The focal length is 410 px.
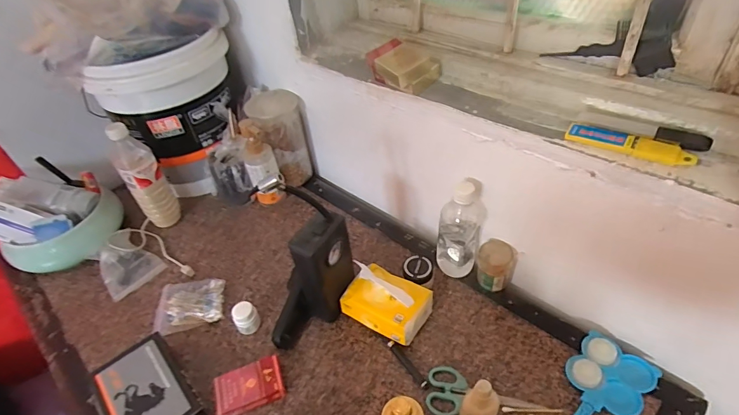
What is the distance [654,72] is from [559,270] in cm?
28.6

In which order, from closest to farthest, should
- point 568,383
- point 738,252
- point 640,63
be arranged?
1. point 738,252
2. point 640,63
3. point 568,383

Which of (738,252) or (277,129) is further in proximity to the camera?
(277,129)

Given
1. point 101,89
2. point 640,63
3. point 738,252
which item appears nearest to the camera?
point 738,252

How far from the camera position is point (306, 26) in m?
0.729

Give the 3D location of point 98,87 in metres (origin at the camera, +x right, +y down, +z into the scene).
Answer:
(-0.472, -0.209, 0.723)

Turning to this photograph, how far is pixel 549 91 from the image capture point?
53.2 cm

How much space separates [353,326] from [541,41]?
49.3 cm

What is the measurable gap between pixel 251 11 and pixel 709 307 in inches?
33.77

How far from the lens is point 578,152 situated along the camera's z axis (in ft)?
1.570

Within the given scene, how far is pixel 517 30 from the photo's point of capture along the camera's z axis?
569 mm

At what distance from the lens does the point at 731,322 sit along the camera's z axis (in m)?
0.470

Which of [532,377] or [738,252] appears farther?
[532,377]

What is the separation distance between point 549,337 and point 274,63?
70.5 centimetres

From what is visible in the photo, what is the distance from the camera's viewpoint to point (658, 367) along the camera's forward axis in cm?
55.6

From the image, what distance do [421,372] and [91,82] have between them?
0.720m

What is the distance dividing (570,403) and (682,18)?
0.475m

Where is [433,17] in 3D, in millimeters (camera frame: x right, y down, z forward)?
(101, -298, 650)

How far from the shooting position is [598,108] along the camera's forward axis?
49.3 cm

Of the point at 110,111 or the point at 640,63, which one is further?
the point at 110,111

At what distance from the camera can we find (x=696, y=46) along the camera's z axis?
1.493 feet

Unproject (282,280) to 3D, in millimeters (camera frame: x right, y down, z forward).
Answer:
(-153, 130, 732)

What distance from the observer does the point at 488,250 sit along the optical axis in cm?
64.0
